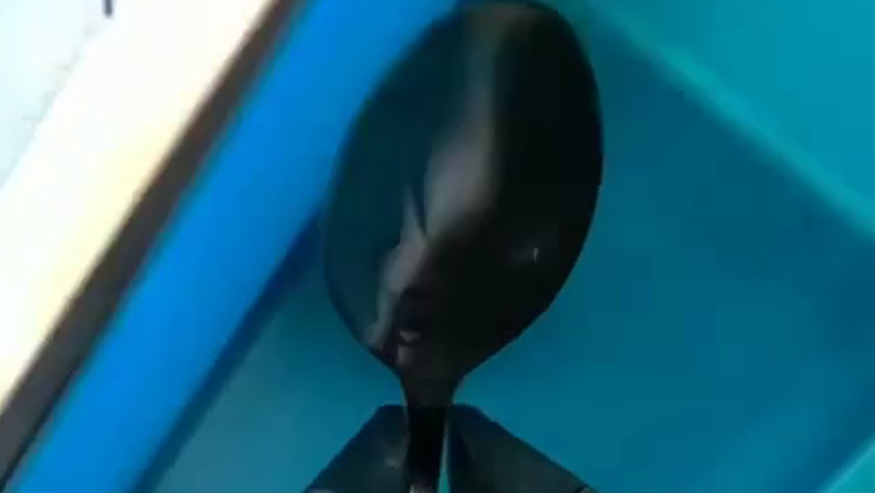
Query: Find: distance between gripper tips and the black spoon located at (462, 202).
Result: roughly 1.7 in
